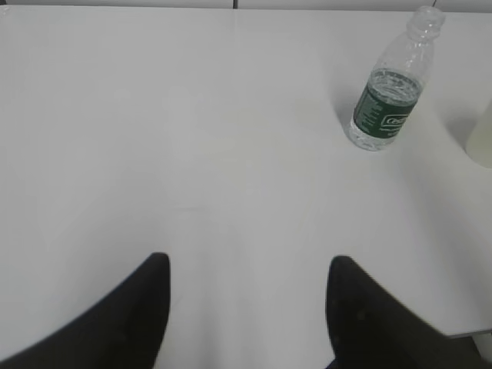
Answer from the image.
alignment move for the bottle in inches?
Right 6.0 inches / up 0.3 inches.
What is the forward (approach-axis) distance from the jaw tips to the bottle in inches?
12.7 inches.
